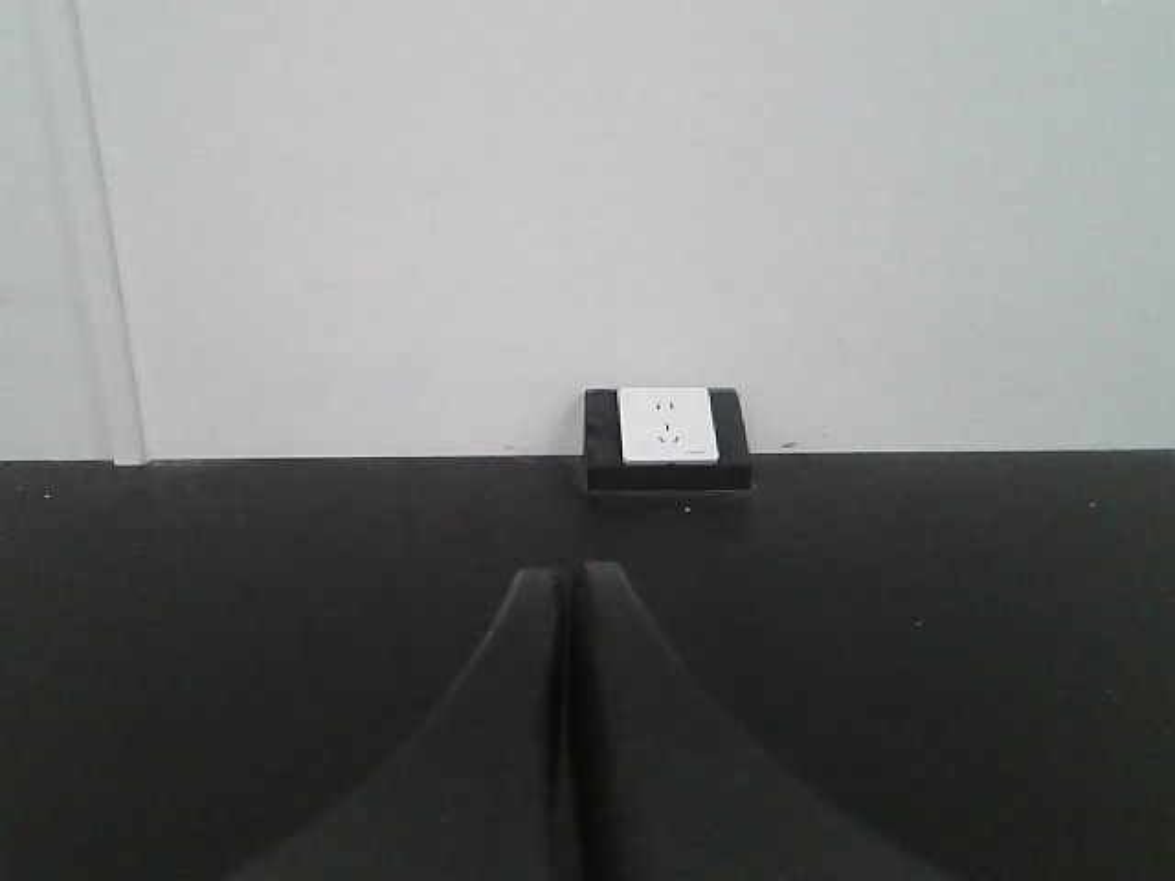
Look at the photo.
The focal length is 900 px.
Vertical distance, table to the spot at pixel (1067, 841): 0.000 metres
